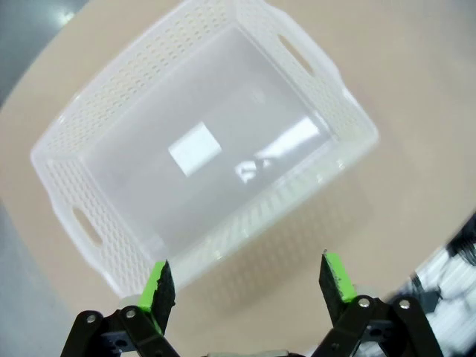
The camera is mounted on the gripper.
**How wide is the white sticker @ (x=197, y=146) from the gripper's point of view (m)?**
Around 0.051 metres.

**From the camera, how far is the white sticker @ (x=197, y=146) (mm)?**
Around 294 millimetres.

